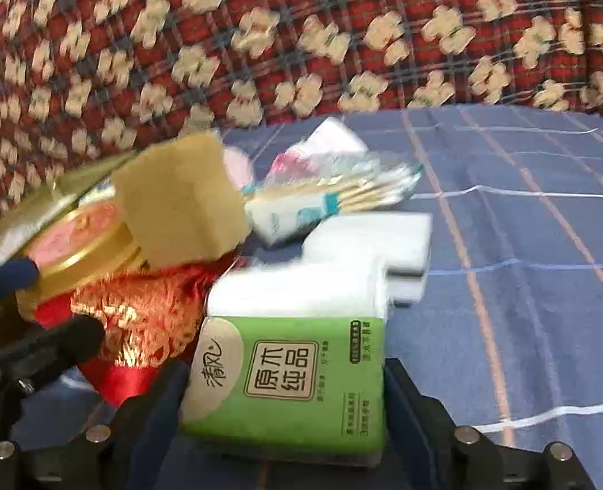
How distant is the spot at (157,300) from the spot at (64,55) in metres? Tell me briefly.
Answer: Estimated: 0.593 m.
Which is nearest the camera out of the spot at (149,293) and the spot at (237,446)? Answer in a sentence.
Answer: The spot at (237,446) is closest.
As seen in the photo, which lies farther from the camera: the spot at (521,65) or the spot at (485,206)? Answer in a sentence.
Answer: The spot at (521,65) is deeper.
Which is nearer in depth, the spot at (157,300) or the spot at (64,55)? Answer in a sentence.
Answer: The spot at (157,300) is the nearer one.
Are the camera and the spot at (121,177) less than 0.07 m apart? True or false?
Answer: false
